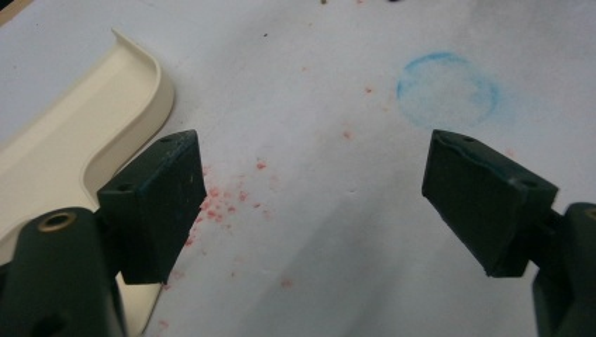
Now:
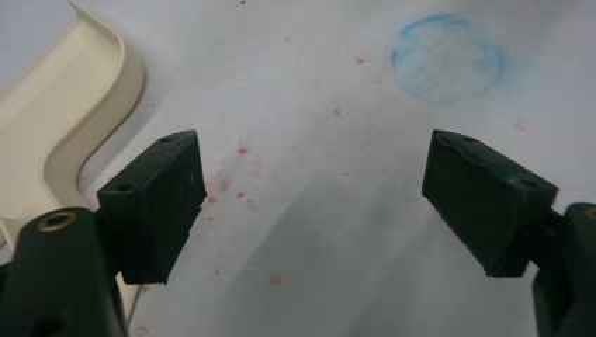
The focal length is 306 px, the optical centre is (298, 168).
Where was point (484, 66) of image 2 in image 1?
[479, 99]
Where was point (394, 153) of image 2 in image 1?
[397, 173]
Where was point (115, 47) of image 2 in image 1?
[151, 70]
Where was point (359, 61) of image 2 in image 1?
[367, 90]
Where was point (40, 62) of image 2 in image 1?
[82, 81]
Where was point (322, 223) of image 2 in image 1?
[330, 234]
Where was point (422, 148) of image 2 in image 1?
[422, 169]
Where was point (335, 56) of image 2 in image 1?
[346, 86]
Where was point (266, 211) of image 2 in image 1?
[279, 221]
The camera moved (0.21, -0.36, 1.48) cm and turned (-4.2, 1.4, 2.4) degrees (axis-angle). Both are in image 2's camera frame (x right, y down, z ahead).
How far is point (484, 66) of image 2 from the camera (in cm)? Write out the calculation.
In image 1: (479, 99)
Lens distortion: small
With the camera's turn undone = (479, 99) rotated by (4.2, -1.4, -2.4) degrees = (469, 69)
Shift in x = 469 − 484 = -15 px
Pixels from centre = 469 − 298 = 171 px
Depth = (focal length × move right − pixels from centre × move ahead) ÷ shift = (306 × 0.21 − 171 × 1.48) ÷ (-15) = (64.26 − 253.08) ÷ (-15) = -188.82 ÷ (-15) = 12.6 cm
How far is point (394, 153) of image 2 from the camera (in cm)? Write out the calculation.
In image 1: (397, 173)
Lens distortion: small
With the camera's turn undone = (397, 173) rotated by (4.2, -1.4, -2.4) degrees = (389, 147)
Shift in y = 147 − 153 = -6 px, too small to triangulate
Depth by eye ≈ 12.3 cm
